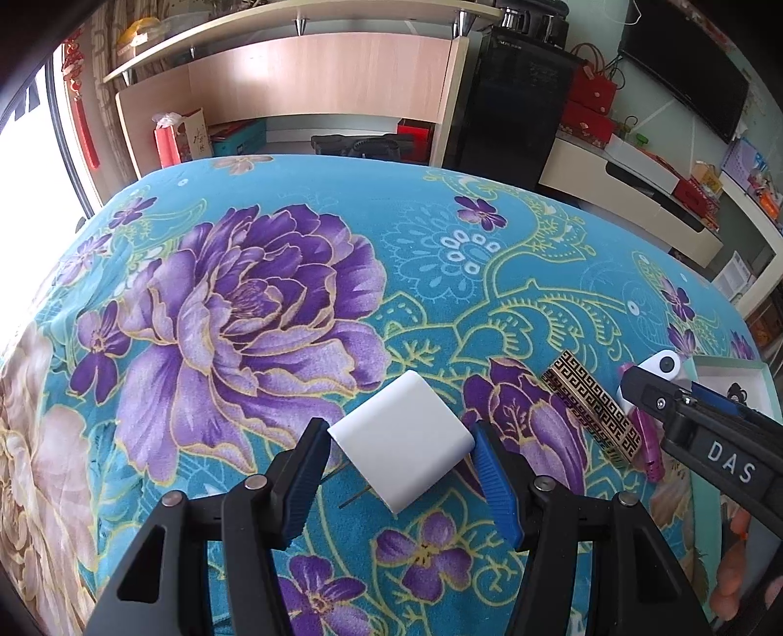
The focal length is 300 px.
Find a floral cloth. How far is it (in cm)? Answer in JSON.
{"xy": [232, 301], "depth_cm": 16.4}
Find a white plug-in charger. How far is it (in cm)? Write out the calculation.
Pixel: (403, 438)
Edges: (370, 397), (437, 481)
Apparent size = sqrt((437 - 370)**2 + (481 - 397)**2) = 107 px
Real size ~ 4.1 cm
Distance from the camera = focal length * real size / apparent size = 300 * 4.1 / 107 = 11.5 cm
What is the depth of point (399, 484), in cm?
9.7
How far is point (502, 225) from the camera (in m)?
0.22
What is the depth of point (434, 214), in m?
0.22
